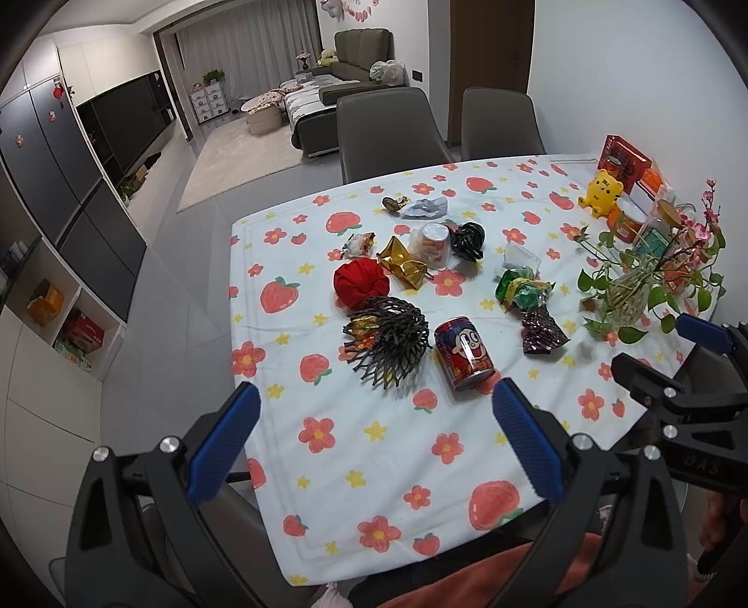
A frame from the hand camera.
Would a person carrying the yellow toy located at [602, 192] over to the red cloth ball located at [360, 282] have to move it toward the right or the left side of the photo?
Left

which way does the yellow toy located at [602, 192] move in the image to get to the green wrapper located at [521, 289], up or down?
Down

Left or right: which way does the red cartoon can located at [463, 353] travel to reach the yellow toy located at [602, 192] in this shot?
Right

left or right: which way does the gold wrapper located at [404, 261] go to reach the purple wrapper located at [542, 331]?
Right

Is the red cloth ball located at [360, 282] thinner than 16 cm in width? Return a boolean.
True

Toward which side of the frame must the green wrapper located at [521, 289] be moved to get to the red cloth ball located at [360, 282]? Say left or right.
Left

